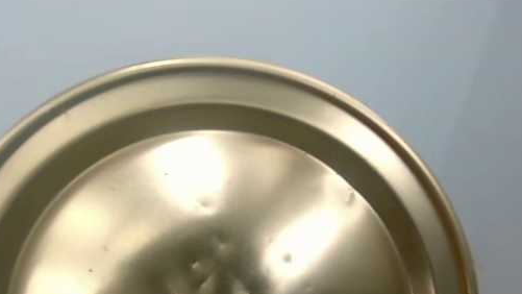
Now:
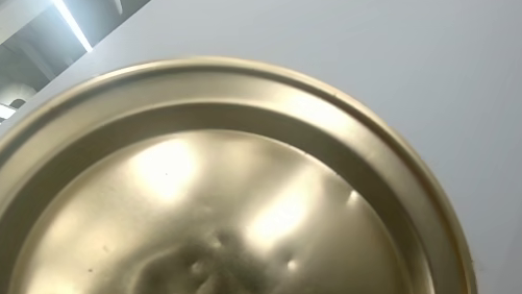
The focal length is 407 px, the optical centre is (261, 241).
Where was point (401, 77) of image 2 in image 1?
[322, 55]
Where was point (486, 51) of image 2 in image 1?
[407, 42]
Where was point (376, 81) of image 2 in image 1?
[296, 55]
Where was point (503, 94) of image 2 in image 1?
[420, 89]
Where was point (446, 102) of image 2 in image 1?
[365, 89]
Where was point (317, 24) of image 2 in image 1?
out of view
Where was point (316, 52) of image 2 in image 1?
[232, 10]
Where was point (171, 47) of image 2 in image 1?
out of view
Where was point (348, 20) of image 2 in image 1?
out of view
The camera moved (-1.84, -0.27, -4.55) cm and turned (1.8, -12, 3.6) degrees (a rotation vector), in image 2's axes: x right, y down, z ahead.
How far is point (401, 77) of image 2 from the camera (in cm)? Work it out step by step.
Same point in image 1: (322, 55)
Lens distortion: small
With the camera's turn undone = (322, 55) rotated by (-1.8, 12, -3.6) degrees = (400, 55)
Disparity in y = 55 − 77 = -22 px
Pixels from centre = 55 − 241 = -186 px
Depth = (focal length × move down − pixels from centre × move ahead) ÷ disparity = (407 × (-0.27) − (-186) × (-4.55)) ÷ (-22) = (-109.89 − 846.3) ÷ (-22) = -956.19 ÷ (-22) = 43.5 cm
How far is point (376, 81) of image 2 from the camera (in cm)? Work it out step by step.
Same point in image 1: (296, 55)
Lens distortion: small
With the camera's turn undone = (296, 55) rotated by (-1.8, 12, -3.6) degrees = (372, 59)
Disparity in y = 59 − 81 = -22 px
Pixels from centre = 59 − 241 = -182 px
Depth = (focal length × move down − pixels from centre × move ahead) ÷ disparity = (407 × (-0.27) − (-182) × (-4.55)) ÷ (-22) = (-109.89 − 828.1) ÷ (-22) = -937.99 ÷ (-22) = 42.6 cm
